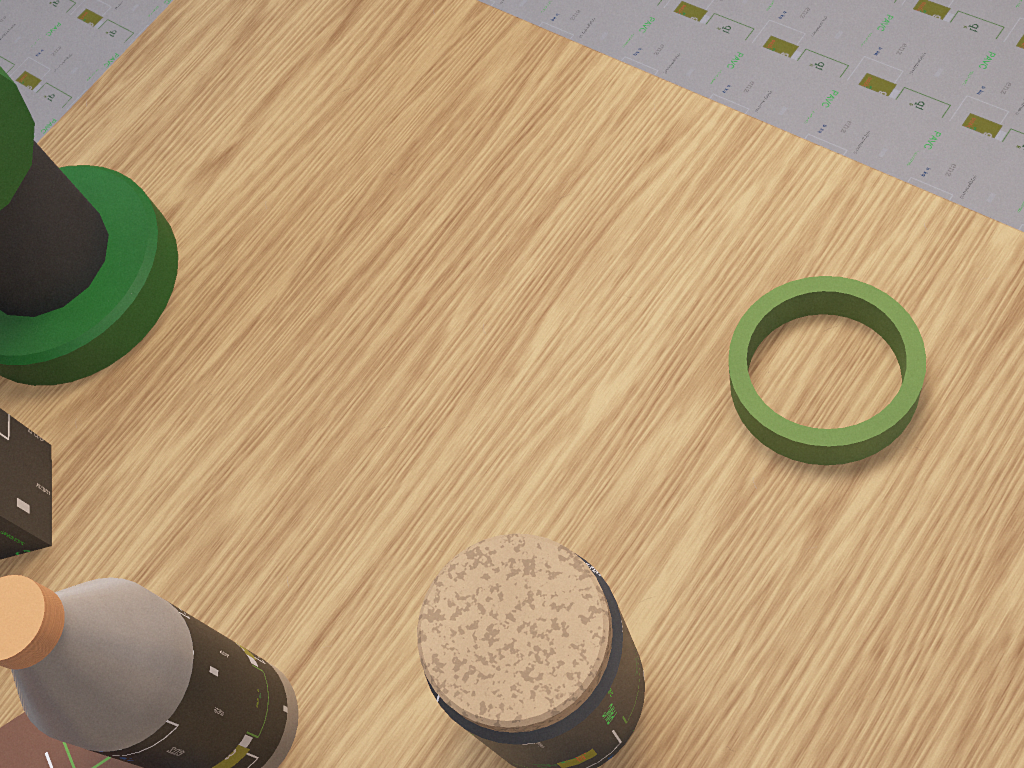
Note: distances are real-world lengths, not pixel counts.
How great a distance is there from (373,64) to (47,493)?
331 millimetres

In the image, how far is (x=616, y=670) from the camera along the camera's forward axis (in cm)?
45.4

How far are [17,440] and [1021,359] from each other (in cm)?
52.5

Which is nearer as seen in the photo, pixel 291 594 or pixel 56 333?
pixel 291 594

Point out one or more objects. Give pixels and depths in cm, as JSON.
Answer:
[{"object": "bottle", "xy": [141, 678], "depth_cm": 43.8}]

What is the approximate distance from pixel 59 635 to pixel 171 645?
5.2 cm

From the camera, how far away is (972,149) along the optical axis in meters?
1.547

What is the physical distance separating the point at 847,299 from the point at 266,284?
330 millimetres

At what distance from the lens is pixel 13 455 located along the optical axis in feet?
2.052

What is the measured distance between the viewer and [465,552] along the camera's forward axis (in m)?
0.467

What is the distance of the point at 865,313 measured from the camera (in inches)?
23.39

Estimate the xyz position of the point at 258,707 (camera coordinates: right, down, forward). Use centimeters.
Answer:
(-11.4, 14.5, 52.6)

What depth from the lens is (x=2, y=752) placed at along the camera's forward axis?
0.555 meters

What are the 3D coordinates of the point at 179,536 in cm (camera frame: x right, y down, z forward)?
(-17.9, 8.2, 62.8)

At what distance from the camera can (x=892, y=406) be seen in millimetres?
557

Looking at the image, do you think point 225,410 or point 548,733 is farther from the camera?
point 225,410

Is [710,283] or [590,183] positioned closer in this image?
[710,283]

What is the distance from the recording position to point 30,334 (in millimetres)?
664
